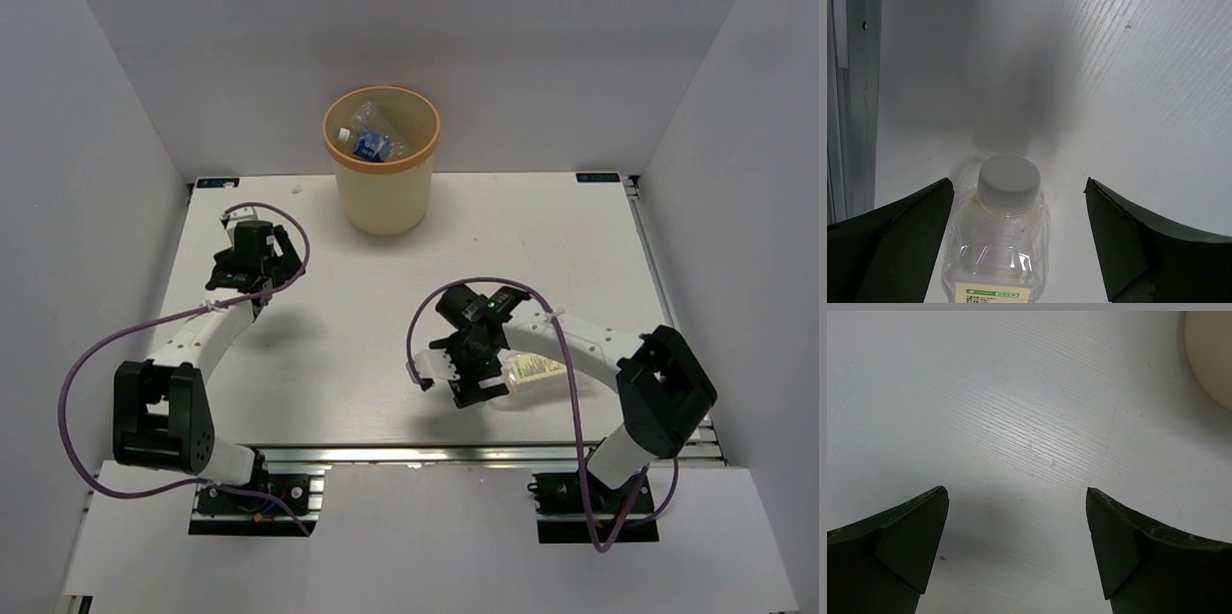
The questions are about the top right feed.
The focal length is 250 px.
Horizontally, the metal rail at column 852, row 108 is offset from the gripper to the left.
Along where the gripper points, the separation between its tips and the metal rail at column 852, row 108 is 5 centimeters.
